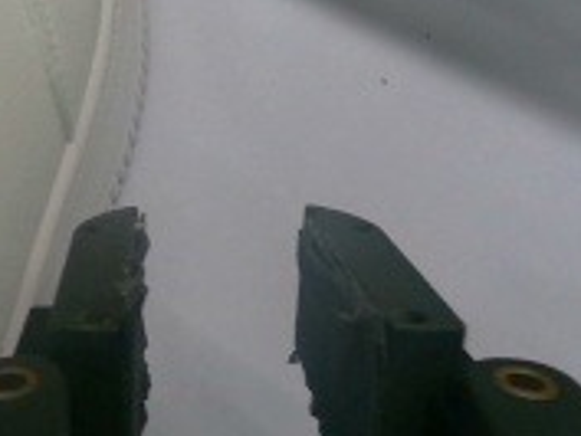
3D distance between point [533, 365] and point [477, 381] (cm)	0.8
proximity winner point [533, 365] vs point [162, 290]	point [533, 365]
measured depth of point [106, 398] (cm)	7.2
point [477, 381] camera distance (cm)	7.4
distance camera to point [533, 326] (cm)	16.0
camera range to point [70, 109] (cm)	14.0
